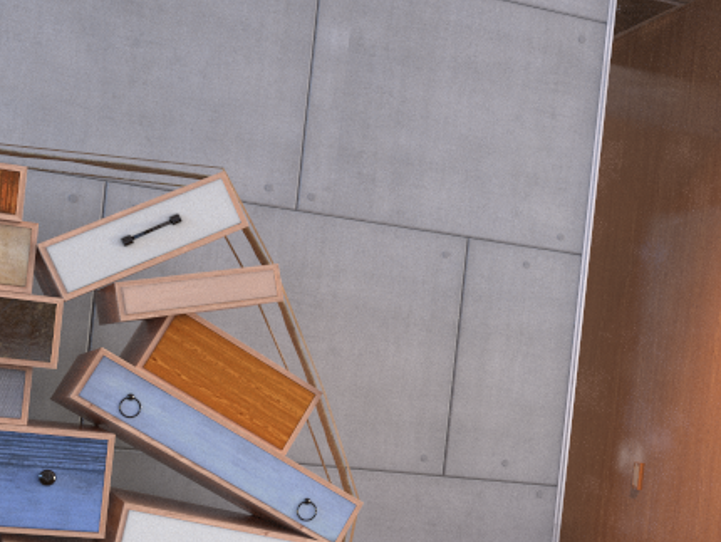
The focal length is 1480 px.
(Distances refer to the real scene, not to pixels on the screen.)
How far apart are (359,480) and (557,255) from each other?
35.0 inches

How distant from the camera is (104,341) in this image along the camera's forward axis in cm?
409

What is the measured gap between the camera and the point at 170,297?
3350 millimetres

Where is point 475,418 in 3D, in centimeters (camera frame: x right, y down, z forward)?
(33, 43, 433)

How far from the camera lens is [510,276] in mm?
4376

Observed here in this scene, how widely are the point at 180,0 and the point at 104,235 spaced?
1.07 metres

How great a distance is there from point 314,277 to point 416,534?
30.9 inches

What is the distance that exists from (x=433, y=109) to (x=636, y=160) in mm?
2754

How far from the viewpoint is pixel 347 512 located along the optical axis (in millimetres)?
3471

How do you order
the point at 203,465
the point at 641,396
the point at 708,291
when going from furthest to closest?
the point at 641,396
the point at 708,291
the point at 203,465

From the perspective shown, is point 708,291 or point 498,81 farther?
point 708,291

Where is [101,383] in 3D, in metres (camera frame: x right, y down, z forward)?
(-0.55, 0.25, 3.35)

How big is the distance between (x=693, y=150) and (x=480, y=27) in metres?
2.21

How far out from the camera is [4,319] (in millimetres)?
3266

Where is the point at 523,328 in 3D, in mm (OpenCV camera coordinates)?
(476, 164, 4377)

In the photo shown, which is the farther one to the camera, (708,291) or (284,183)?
(708,291)

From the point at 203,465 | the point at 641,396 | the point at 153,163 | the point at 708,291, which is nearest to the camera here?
the point at 203,465

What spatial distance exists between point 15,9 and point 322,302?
1071 mm

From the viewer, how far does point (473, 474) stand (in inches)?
170

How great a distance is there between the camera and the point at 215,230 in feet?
11.1

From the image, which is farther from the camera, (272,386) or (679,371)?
(679,371)

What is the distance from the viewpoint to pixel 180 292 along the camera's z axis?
3.36m

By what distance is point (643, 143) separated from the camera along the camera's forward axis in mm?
6841
